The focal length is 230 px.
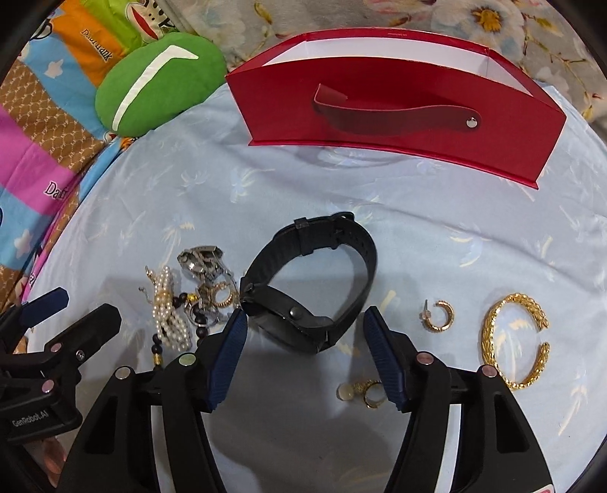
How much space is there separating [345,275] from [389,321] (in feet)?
0.127

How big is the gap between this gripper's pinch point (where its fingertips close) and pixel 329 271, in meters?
0.033

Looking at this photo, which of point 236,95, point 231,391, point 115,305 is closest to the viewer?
point 231,391

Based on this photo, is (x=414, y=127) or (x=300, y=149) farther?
(x=300, y=149)

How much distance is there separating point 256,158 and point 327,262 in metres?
0.147

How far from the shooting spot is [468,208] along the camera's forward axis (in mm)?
147

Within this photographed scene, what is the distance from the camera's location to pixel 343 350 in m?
0.117

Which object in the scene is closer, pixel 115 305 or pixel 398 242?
pixel 398 242

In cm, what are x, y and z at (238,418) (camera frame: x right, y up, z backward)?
(-3.8, -9.2, -10.4)

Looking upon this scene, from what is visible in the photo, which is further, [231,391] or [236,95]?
[236,95]

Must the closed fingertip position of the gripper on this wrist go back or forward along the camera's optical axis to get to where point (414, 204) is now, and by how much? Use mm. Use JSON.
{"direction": "forward", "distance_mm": 29}

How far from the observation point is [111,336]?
0.298 feet

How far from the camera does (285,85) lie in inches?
6.69

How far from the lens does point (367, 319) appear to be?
0.106 m

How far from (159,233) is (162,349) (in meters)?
0.116

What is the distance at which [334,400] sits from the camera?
103 mm

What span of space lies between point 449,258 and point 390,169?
0.095 m

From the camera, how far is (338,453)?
86 millimetres

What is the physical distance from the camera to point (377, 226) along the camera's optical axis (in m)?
0.152

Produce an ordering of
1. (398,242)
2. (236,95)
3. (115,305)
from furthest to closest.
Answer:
1. (236,95)
2. (115,305)
3. (398,242)

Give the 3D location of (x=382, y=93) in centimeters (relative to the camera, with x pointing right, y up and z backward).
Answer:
(6.2, 13.0, -15.0)

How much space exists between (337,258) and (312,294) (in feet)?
0.092

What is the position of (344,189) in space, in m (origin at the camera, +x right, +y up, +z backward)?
(0.031, 0.052, -0.178)

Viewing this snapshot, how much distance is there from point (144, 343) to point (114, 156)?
527 mm

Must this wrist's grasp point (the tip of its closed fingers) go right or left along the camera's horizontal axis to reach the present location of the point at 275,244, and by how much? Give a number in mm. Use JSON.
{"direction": "left", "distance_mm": 18}

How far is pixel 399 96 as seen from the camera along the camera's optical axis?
0.480ft

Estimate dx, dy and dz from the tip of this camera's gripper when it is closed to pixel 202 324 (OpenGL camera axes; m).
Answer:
(-0.067, -0.008, -0.008)
